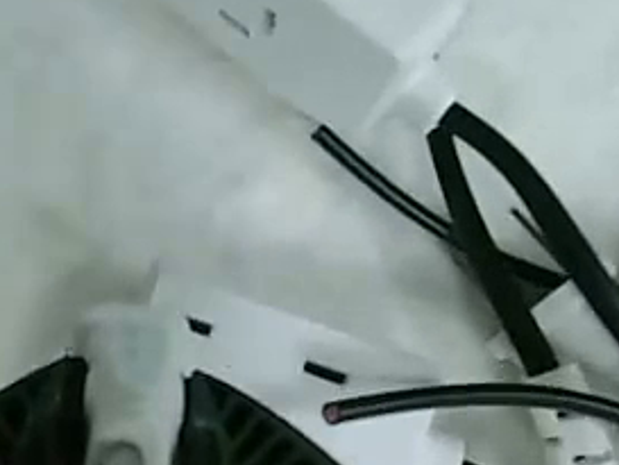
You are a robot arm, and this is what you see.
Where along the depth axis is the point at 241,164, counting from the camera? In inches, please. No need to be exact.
Approximately 7 in.

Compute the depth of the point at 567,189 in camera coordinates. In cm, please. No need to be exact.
Approximately 19 cm.

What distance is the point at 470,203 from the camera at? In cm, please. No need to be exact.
Approximately 18 cm.

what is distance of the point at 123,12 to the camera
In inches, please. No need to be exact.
Approximately 7 in.

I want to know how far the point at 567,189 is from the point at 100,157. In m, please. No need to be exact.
Approximately 0.08 m.

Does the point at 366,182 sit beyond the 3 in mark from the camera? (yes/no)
Yes.

